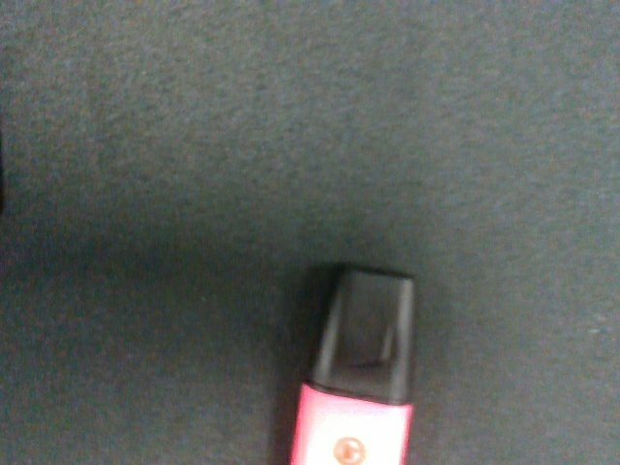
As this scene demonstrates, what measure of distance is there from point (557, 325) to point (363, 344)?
0.054 metres

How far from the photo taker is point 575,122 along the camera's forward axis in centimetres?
15.6

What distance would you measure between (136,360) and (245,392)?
0.030 m

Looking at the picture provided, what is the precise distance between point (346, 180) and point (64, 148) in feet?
0.247

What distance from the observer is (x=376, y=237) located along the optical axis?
15.6 centimetres

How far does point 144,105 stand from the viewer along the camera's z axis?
0.516 feet

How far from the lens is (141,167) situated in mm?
157

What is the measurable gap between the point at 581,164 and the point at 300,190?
0.074 meters

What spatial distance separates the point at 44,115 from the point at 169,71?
35 millimetres

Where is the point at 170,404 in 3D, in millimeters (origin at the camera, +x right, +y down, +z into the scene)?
(-37, 45, 157)

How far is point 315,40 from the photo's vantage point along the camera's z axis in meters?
0.157

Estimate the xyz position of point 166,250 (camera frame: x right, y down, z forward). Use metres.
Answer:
(-0.039, 0.005, 0.157)

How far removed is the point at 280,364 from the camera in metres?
0.157

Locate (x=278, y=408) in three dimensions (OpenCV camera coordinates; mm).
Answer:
(-9, 46, 157)

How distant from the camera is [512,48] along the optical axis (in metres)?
0.156

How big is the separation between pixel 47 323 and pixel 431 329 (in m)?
0.102

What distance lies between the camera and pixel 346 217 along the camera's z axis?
157 millimetres

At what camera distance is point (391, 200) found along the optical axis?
0.513ft
